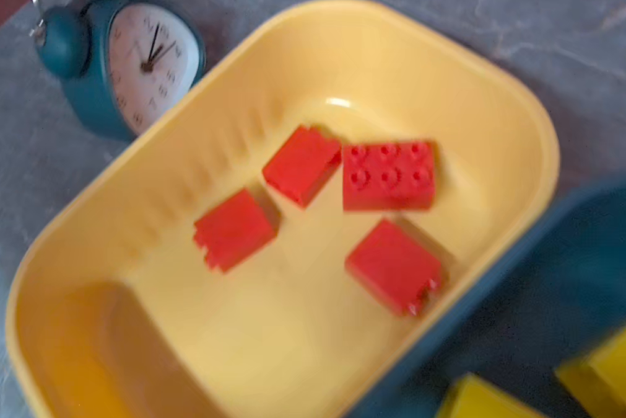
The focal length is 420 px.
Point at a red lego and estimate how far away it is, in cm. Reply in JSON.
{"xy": [392, 265], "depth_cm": 22.0}
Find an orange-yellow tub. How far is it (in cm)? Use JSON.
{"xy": [190, 374], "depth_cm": 23.8}
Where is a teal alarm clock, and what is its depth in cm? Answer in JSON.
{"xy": [120, 48], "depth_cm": 26.0}
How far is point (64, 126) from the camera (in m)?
0.339
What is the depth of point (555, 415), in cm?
19.1
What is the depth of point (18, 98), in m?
0.364
